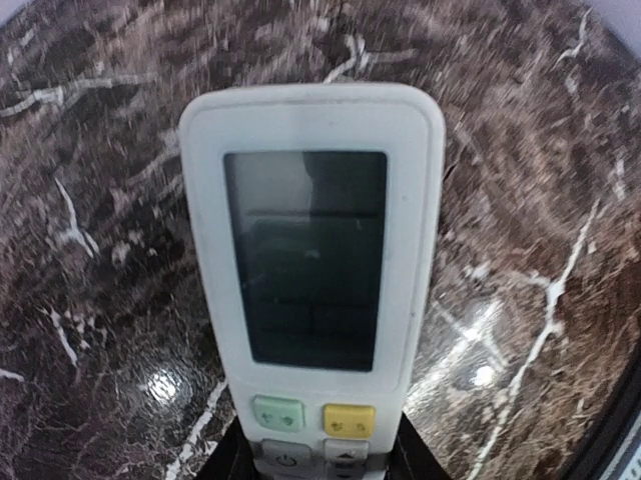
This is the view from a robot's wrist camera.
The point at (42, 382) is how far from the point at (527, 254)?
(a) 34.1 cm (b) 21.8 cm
a
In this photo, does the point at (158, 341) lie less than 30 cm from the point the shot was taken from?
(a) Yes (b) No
a
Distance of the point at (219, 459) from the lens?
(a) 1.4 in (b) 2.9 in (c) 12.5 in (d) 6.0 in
b
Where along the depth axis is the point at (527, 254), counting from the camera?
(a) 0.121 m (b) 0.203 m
b
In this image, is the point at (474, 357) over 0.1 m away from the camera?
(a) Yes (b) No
a
